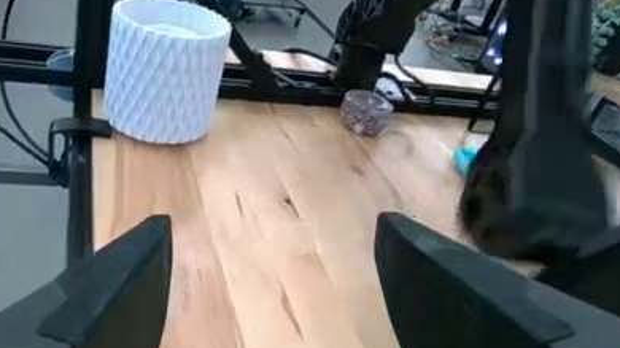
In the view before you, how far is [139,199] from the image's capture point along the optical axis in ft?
1.427

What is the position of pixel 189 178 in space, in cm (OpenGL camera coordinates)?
(-11.4, -0.4, -48.1)

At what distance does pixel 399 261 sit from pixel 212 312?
0.939 ft

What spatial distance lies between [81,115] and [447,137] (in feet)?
1.552

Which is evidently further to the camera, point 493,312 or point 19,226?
point 19,226

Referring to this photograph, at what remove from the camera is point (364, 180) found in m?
0.573

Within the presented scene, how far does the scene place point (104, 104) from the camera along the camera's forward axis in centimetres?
51.2

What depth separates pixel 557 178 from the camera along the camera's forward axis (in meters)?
0.305

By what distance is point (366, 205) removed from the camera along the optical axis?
0.531 m

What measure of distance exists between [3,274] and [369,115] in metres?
1.132

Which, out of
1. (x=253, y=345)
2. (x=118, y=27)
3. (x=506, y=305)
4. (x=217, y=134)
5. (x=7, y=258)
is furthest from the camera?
(x=7, y=258)

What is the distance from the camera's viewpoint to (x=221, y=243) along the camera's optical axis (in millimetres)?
421

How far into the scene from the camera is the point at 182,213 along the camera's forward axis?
0.437 m

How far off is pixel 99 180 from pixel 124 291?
1.333ft

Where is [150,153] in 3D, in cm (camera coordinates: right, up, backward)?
(-15.8, 2.0, -49.6)

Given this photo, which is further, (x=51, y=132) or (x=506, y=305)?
(x=51, y=132)

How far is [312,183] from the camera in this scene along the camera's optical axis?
0.535 metres

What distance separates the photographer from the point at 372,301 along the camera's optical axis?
41.9cm

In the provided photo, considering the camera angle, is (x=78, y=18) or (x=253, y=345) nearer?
(x=253, y=345)

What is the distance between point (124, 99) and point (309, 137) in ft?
0.742

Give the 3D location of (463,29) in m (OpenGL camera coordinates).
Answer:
(1.237, 1.191, -4.394)

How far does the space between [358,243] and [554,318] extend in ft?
1.335

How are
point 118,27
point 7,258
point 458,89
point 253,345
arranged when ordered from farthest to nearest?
point 7,258, point 458,89, point 118,27, point 253,345
